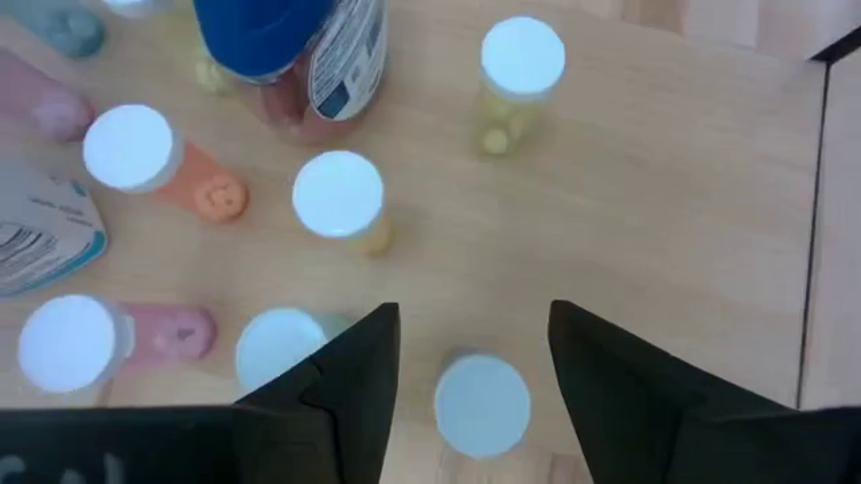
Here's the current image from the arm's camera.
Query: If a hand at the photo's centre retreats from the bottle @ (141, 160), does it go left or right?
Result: right
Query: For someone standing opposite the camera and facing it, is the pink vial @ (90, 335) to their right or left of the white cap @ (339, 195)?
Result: right
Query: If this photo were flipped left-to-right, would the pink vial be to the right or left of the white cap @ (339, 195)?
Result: right
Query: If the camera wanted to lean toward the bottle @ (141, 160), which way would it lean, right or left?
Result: left
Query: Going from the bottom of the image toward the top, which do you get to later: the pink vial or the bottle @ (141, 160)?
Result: the bottle
